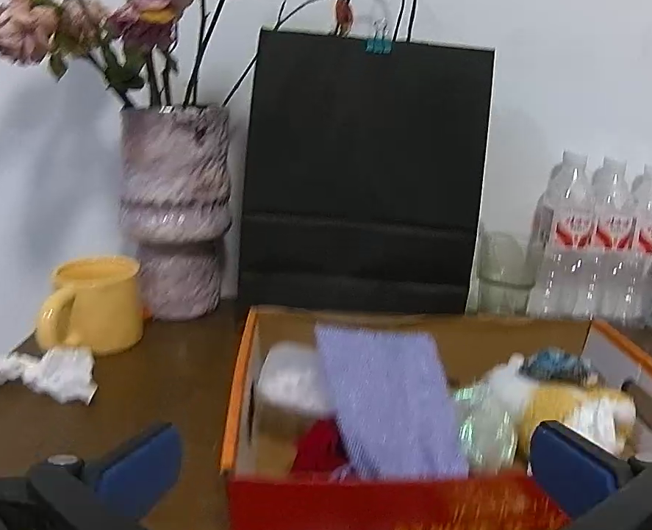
What's the range from the camera to the surface at 494,163? Give it in centimeters. Don't use digits.
Answer: sixty-nine centimetres
Is the crumpled tissue located at 44,376 nearer the camera than the surface at 176,516, or is it the reverse?
Answer: the surface at 176,516
Checking: how far is the yellow mug located at 95,303 from my camera right now? Give it in centimeters. Don't use digits.
Answer: fifty-one centimetres
Which is further into the scene, the surface at 631,187 or the surface at 162,190?
Answer: the surface at 631,187
the surface at 212,109 or the surface at 326,356 nearer to camera
Answer: the surface at 326,356
